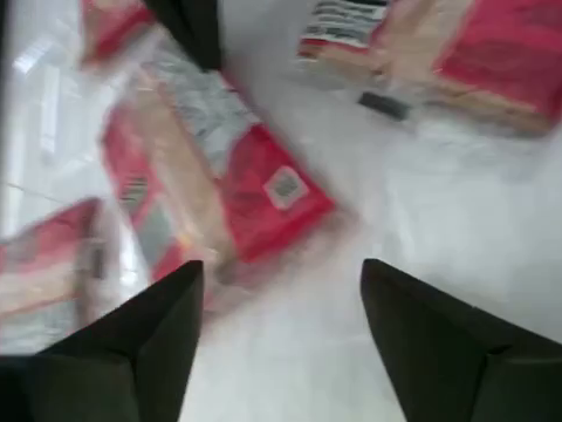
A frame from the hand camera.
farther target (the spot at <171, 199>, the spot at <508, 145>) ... The spot at <171, 199>.
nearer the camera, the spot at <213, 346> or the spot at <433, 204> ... The spot at <433, 204>.
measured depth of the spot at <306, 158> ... 16.5 cm.
